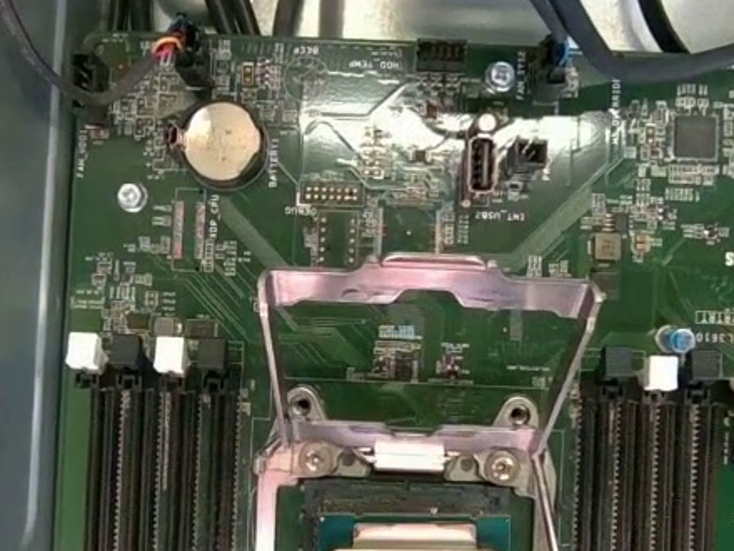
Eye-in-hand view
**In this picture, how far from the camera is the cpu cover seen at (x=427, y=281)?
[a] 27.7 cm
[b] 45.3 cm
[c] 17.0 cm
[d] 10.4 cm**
[c] 17.0 cm

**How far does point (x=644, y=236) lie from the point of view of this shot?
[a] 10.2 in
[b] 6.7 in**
[b] 6.7 in

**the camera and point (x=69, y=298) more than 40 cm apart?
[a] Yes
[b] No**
[b] No

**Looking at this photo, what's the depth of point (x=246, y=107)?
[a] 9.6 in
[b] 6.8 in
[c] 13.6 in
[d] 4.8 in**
[b] 6.8 in

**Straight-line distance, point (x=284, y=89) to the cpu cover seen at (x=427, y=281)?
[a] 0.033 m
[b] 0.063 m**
[b] 0.063 m

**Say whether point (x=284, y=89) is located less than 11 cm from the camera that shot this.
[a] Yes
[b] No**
[b] No

